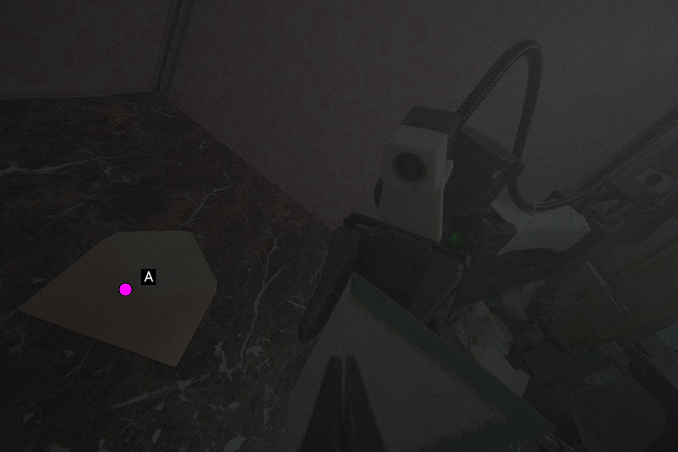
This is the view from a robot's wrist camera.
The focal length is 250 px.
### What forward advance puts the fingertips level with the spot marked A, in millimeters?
Approx. 200 mm.

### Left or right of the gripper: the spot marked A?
Left.

